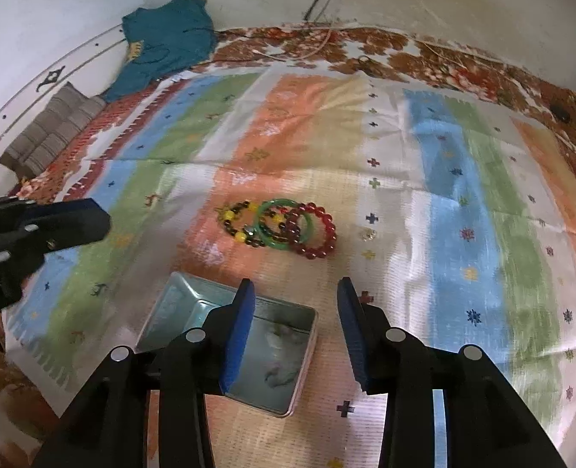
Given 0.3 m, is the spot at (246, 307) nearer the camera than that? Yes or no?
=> yes
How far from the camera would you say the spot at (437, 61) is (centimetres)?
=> 60.8 cm
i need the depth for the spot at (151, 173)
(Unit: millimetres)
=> 410 mm
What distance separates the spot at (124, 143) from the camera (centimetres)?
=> 49.9 cm
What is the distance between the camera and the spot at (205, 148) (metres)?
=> 0.438 m
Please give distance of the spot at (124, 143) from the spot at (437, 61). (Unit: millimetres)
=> 940 mm
